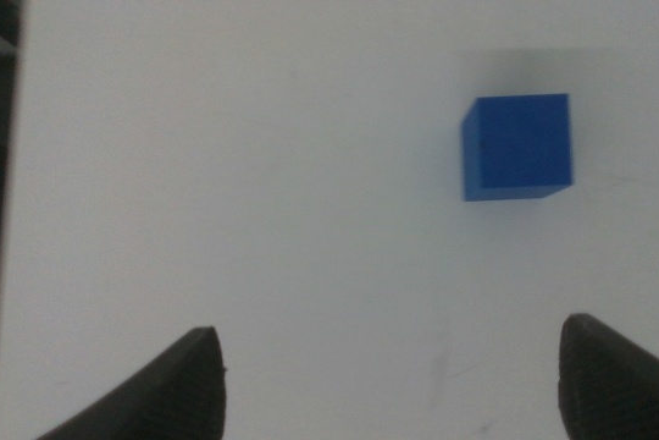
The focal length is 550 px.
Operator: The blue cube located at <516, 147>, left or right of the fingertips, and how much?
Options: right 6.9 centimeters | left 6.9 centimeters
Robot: right 6.9 centimeters
